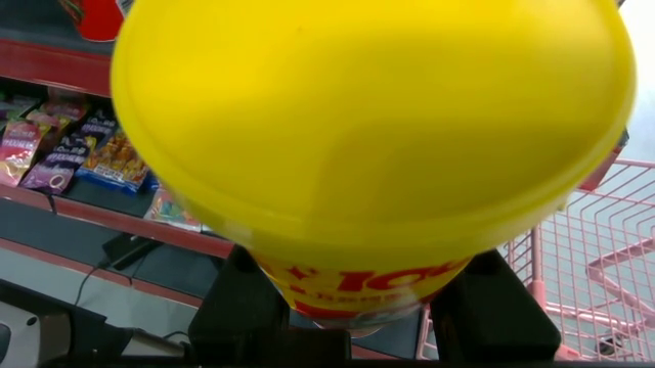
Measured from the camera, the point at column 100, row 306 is 43 in away.
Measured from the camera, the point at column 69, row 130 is 33 in away.
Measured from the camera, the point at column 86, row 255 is 43 in away.
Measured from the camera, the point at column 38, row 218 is 46 in away.
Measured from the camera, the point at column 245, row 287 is 3 in away.
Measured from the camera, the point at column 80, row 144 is 32 in away.
